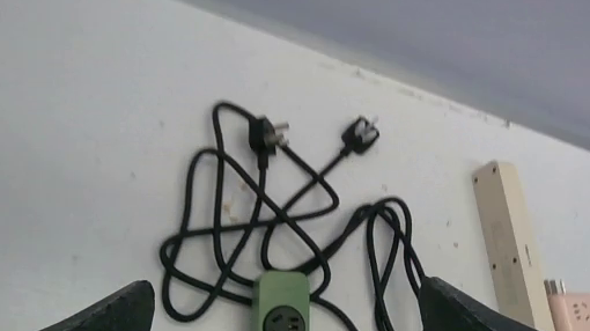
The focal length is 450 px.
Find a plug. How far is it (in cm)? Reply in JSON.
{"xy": [360, 137], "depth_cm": 50.5}
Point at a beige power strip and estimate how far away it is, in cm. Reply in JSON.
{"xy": [515, 259], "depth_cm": 50.2}
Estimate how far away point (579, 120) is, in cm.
67.3
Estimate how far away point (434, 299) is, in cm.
13.3
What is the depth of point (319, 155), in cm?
50.4
